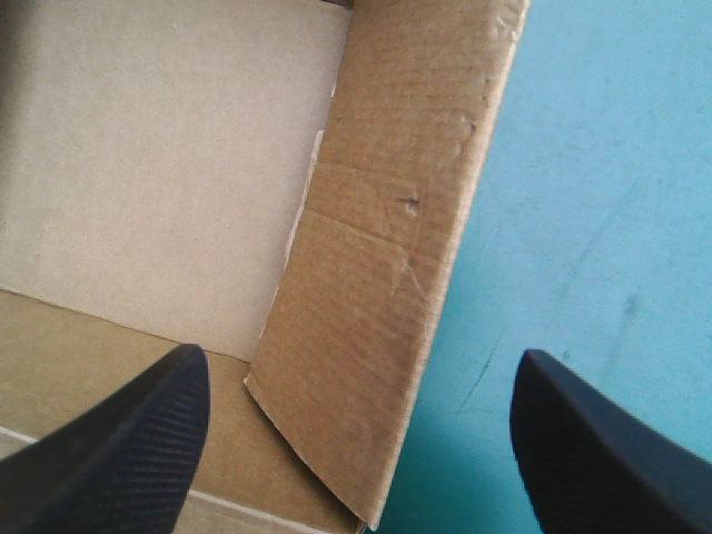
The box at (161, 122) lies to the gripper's left.
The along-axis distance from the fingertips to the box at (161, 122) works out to 6.5in.
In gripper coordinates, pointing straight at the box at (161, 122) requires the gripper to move up.
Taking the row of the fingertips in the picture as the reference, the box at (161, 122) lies above it.
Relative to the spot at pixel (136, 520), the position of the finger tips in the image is higher.
